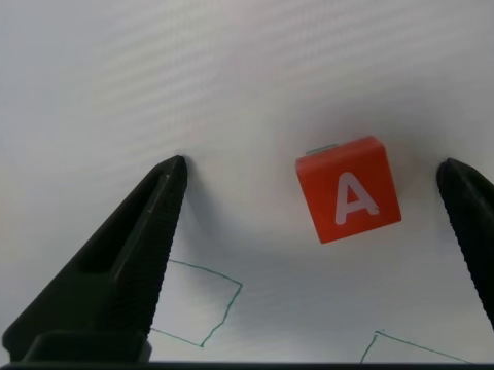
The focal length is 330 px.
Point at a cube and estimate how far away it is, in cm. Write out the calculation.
Position in the image: (349, 191)
Edge pixels: (336, 146), (360, 231)
Apparent size = √((360 − 336)² + (231 − 146)²) = 88 px
True size ≈ 3.0 cm
Depth = focal length × true size / apparent size = 330 × 3.0 / 88 = 11.2 cm
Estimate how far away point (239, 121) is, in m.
0.118
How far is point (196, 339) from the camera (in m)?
0.152
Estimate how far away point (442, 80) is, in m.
0.112
